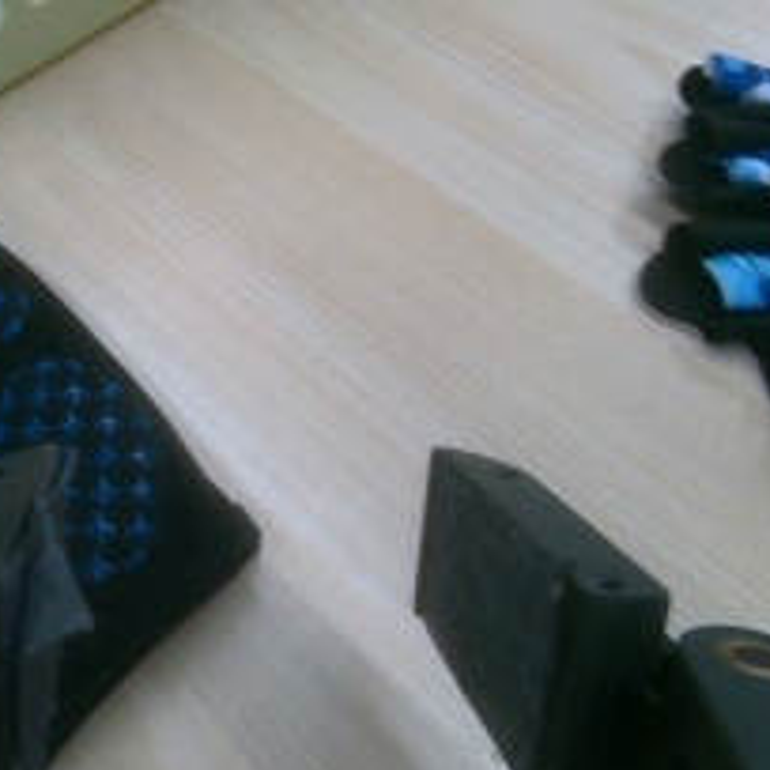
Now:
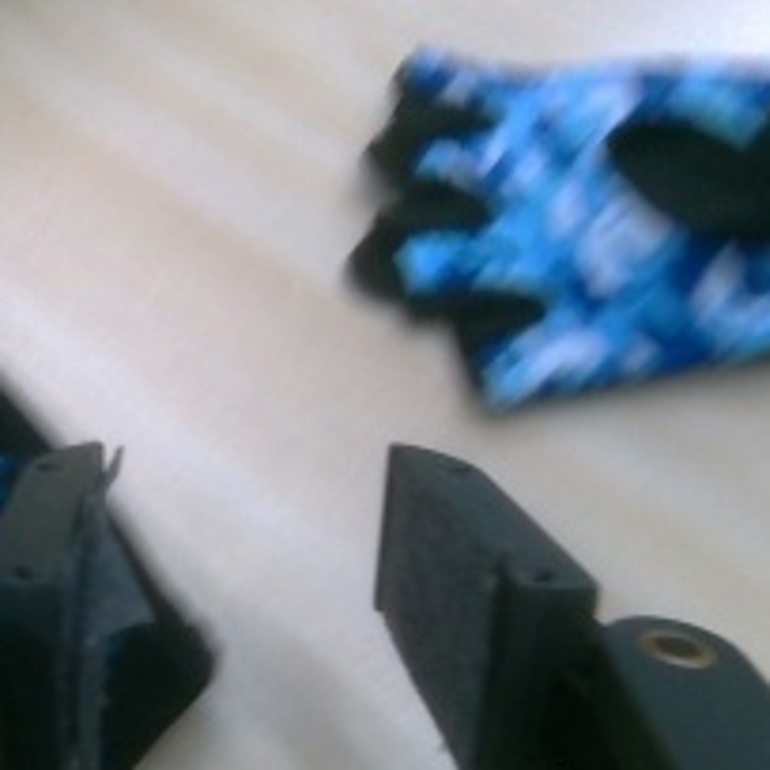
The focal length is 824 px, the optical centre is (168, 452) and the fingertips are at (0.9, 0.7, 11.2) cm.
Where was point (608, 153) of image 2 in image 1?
out of view
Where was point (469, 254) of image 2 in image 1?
out of view
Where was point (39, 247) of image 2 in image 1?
[300, 243]
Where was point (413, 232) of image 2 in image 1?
[715, 247]
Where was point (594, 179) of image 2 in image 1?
out of view
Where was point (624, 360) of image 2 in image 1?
out of view
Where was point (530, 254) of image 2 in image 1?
out of view
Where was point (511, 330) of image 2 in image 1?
out of view
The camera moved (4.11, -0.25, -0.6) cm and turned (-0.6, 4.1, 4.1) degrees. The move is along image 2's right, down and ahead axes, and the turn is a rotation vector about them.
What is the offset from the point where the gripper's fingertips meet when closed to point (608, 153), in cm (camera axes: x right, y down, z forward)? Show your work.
Same point in image 1: out of view, so can't triangulate
Depth by eye ≈ 17.7 cm
Right of the camera ≈ 9.6 cm
Down from the camera ≈ -6.5 cm
Offset = (right, down, depth) - fingertips = (9.6, -6.5, 17.7) - (0.9, 0.7, 11.2) = (8.7, -7.2, 6.5) cm
Would closing now pinch that exact spot? no
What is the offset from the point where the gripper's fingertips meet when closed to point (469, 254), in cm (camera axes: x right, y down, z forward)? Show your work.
Same point in image 1: out of view, so can't triangulate
Depth by eye ≈ 16.7 cm
Right of the camera = (x - centre x) · depth / focal length = (469 - 168) · 16.7 / 824 = 6.1 cm
Down from the camera = (y - centre y) · depth / focal length = (254 - 452) · 16.7 / 824 = -4.0 cm
Offset = (right, down, depth) - fingertips = (6.1, -4.0, 16.7) - (0.9, 0.7, 11.2) = (5.2, -4.7, 5.5) cm
Would closing now pinch that exact spot? no
